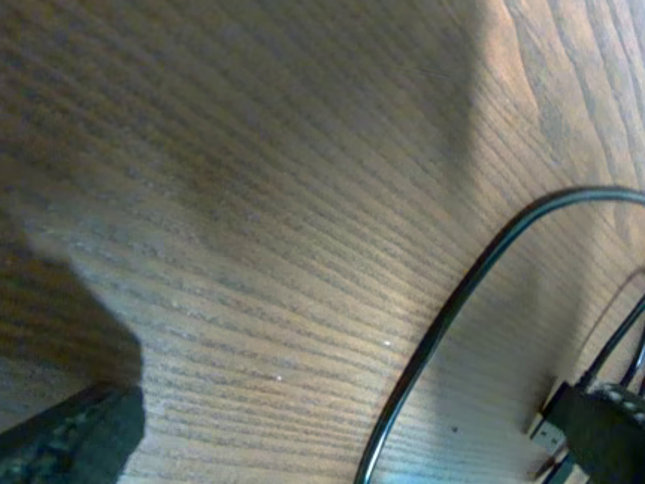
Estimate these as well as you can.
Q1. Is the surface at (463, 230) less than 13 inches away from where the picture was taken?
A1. Yep

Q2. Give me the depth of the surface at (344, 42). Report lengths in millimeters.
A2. 105 millimeters

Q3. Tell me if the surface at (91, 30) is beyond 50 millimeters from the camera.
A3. Yep

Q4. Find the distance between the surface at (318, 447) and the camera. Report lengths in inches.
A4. 5.7 inches

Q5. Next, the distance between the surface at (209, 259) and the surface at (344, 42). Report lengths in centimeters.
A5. 5.5 centimeters

